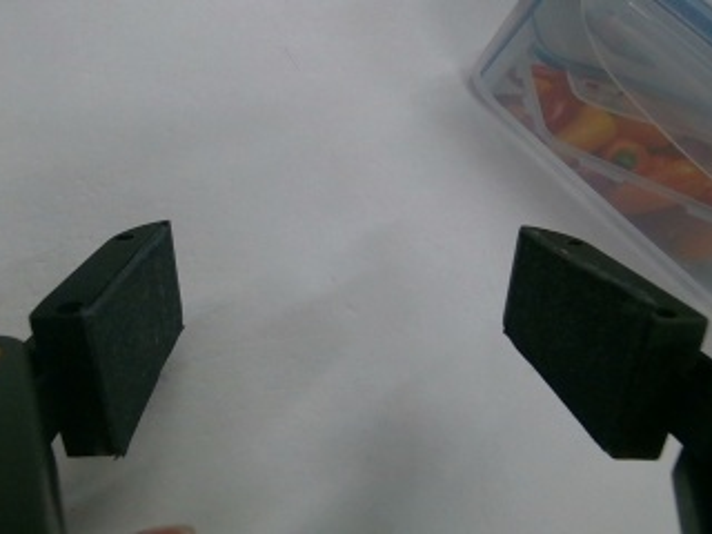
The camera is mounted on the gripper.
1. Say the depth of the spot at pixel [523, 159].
~20.4 centimeters
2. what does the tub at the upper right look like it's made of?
clear plastic
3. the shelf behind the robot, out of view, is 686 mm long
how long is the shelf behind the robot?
686 mm
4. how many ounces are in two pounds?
32 ounces
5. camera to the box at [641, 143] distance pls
~18.4 centimeters
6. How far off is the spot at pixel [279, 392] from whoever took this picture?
~11.7 centimeters
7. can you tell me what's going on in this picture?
two black gripper fingers are spread open over a plain whitish surface, with a see-through tub of orange and red items, which look like small peppers, at the upper right.
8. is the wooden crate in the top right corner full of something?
it's actually a clear plastic container rather than a wooden crate, and it has orange and red things inside.
